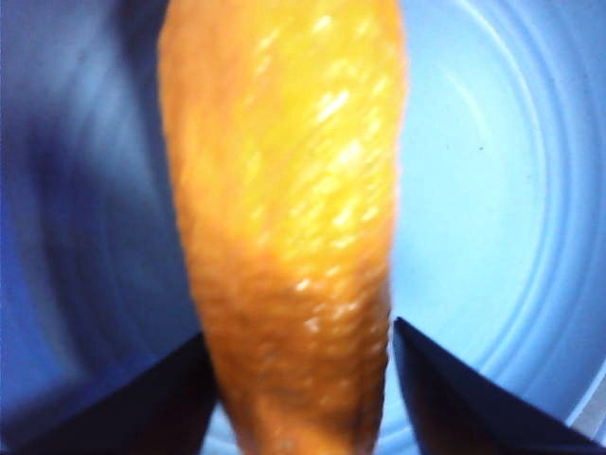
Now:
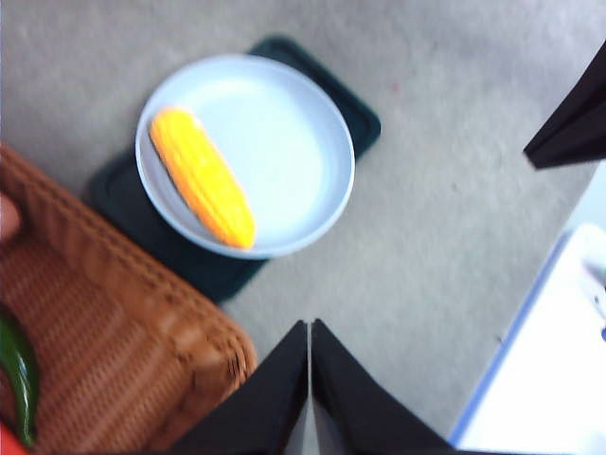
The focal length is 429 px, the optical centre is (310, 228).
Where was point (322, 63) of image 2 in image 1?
out of view
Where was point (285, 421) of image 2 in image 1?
on the gripper
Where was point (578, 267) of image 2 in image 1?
out of view
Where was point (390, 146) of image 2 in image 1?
out of view
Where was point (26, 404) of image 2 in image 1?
out of view
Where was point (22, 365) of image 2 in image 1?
out of view
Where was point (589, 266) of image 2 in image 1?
out of view
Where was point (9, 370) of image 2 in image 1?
out of view
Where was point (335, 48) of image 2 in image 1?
out of view
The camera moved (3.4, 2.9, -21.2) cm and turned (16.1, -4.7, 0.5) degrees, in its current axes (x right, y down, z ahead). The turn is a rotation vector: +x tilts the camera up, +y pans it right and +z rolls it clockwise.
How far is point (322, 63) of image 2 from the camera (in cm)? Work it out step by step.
Match in image 1: out of view, so can't triangulate
Depth: about 49.7 cm
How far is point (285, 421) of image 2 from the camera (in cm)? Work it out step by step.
Match in image 1: it moves with the camera, so can't triangulate
Depth: about 8.2 cm
